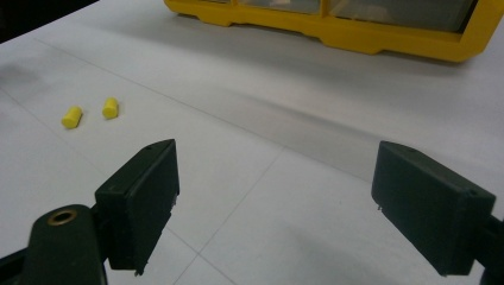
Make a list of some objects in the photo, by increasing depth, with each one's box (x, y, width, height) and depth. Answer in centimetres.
- yellow plastic organizer case: [164, 0, 340, 62], 21.1 cm
- yellow foam earplug: [62, 106, 20, 23], 24.0 cm
- yellow foam earplug: [102, 97, 17, 22], 24.3 cm

